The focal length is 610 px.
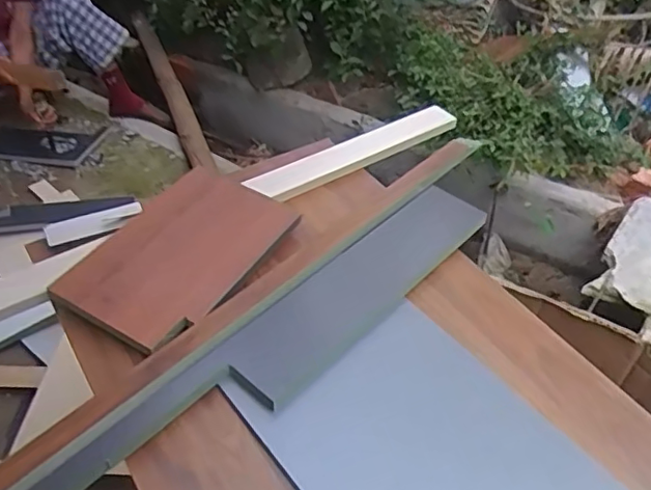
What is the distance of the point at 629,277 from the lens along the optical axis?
1.51m

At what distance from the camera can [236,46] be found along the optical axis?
7.425 ft

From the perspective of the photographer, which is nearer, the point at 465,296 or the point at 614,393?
the point at 614,393

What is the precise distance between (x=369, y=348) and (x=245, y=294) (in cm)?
15.1

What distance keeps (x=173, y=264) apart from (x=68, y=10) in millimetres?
1516

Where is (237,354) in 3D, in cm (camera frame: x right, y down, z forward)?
(-8.9, 11.1, 61.9)

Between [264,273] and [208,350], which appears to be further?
[264,273]

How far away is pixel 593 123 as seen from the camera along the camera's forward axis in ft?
6.39

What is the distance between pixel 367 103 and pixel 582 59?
29.61 inches

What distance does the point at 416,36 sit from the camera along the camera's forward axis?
2149 millimetres

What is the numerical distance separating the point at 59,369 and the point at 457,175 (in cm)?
121.7

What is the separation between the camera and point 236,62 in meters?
2.35

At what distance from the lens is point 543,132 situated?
72.38 inches

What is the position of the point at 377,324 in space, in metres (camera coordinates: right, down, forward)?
(0.058, 0.088, 0.677)

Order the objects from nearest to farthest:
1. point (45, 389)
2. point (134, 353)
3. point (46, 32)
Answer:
point (134, 353), point (45, 389), point (46, 32)

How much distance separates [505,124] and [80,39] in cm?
136.1

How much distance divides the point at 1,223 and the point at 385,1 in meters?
1.49

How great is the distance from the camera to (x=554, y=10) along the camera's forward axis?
223.4 centimetres

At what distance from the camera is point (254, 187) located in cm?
84.0

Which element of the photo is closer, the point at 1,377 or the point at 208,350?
the point at 208,350

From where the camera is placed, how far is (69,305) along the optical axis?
2.150 feet

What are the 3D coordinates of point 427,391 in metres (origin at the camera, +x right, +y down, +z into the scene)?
(0.107, 0.154, 0.638)

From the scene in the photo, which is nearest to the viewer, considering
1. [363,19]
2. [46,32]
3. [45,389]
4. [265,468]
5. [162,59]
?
[265,468]
